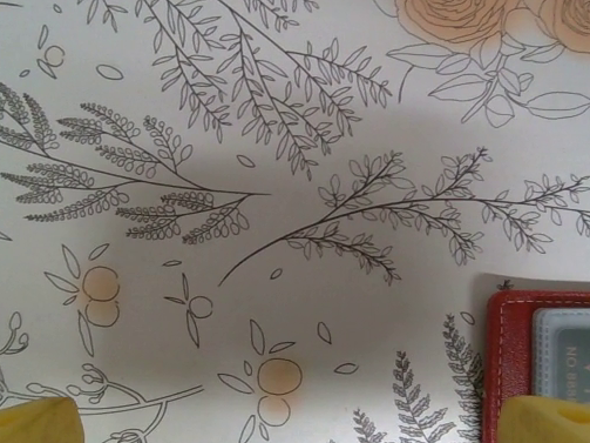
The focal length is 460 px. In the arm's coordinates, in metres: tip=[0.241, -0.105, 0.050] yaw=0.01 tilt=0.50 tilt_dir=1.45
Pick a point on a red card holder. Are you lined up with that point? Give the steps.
Red card holder: pixel (511, 308)
Going straight down, the gripper lands at: (296, 372)
Error right in the picture ≈ 0.061 m
Error up in the picture ≈ 0.017 m
Picture right, in the arm's axes = (cos(yaw), sin(yaw)) = (cos(0.01), sin(0.01)) = (1.000, 0.010)
Picture up, in the arm's axes = (-sin(yaw), cos(yaw)) = (-0.010, 1.000)
Move = error right × picture right + error up × picture up = 0.061 × (1.000, 0.010) + 0.017 × (-0.010, 1.000) = (0.061, 0.018) m
New position = tip + move = (0.241, -0.105) + (0.061, 0.018) = (0.302, -0.087) m
Length of the move = √(0.061² + 0.018²) = 0.064 m
Lined up (within 0.02 m)? 0.064 ≥ 0.02, so no
